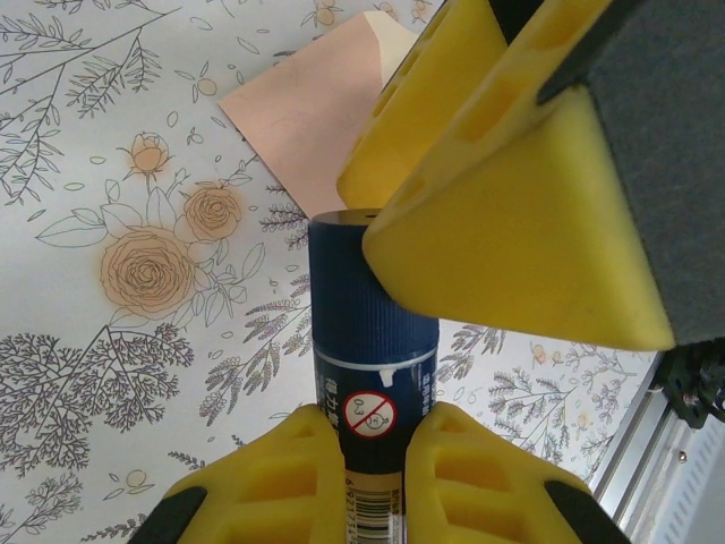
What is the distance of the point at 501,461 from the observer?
70mm

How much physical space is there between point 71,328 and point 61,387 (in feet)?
0.08

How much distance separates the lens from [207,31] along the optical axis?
0.744 feet

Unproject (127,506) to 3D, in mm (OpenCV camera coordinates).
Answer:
(-103, 101, 188)

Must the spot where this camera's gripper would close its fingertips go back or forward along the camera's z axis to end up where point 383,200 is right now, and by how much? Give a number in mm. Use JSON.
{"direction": "forward", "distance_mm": 25}

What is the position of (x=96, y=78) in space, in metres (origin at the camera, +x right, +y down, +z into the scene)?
(-0.124, -0.089, 0.200)

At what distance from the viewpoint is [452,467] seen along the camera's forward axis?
71 mm

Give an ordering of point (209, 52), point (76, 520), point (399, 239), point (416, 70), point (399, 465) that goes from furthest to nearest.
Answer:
point (209, 52) > point (76, 520) > point (416, 70) > point (399, 465) > point (399, 239)

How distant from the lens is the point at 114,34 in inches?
8.10

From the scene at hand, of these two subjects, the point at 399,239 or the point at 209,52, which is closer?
the point at 399,239

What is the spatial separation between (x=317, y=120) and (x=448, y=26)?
152 millimetres

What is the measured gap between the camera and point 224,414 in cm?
21.1

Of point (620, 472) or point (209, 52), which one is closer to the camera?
point (209, 52)

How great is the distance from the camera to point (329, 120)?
252 mm

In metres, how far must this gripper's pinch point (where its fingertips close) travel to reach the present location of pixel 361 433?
0.01

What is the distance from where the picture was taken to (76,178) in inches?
7.57

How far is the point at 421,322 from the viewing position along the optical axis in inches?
3.09

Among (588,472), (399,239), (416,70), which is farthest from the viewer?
(588,472)

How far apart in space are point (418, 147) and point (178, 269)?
14.2 cm

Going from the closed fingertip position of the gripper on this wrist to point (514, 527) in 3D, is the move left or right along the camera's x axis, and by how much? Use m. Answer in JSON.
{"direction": "right", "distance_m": 0.018}

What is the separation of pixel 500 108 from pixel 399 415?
0.05 meters

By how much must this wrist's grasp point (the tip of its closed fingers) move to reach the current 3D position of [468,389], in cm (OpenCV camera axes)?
(6.4, 4.0, 18.9)

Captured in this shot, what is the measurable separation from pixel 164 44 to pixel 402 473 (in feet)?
0.74

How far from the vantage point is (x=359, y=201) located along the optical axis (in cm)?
11.8

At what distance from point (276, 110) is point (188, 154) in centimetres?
5.4

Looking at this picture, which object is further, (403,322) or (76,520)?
(76,520)

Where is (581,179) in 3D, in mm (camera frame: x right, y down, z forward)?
(21, -9, 44)
